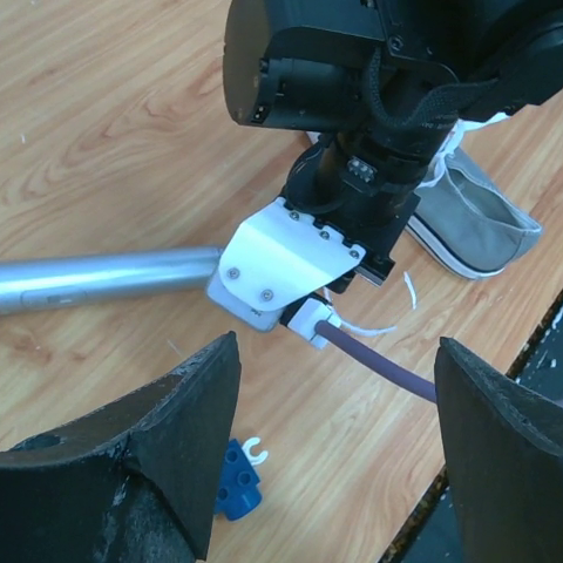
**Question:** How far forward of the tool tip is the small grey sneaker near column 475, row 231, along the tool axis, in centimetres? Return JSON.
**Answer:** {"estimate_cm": 21.6}

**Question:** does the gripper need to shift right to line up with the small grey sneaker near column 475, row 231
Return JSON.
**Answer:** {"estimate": true}

